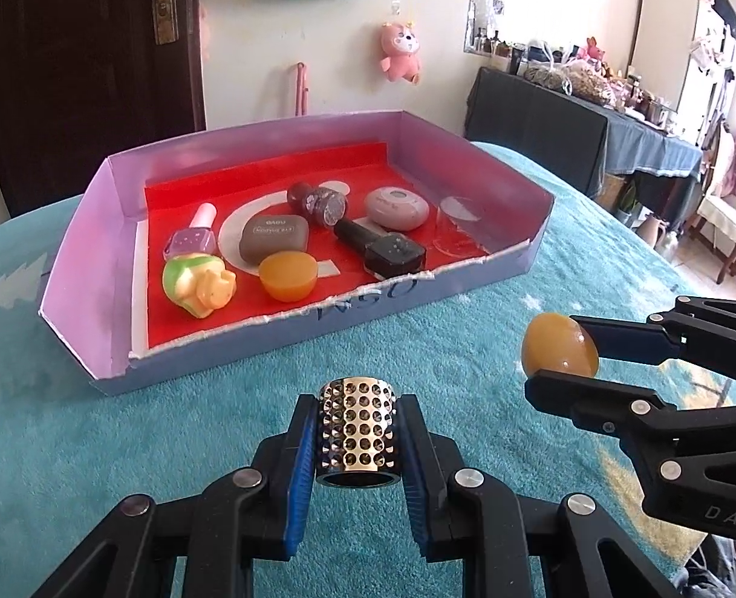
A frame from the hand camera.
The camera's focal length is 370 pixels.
the lilac cardboard box at (79, 263) distance from lens: 6.8 inches
the green-yellow toy at (197, 285) depth (from camera): 7.6 inches
depth order the studded metal cylinder at (356, 430) vs the pink-grey pebble case at (395, 208) - farther: the pink-grey pebble case
camera depth of the spot at pixel (527, 354): 5.7 inches
farther-by the grey case at (273, 236) vs the spot at pixel (118, 382): 3.9 inches
nearer the camera, the nail polish bottle at (194, 231) or the spot at pixel (388, 65): the nail polish bottle at (194, 231)
the spot at pixel (320, 585) depth estimate: 4.5 inches
camera range to the spot at pixel (68, 497): 4.6 inches
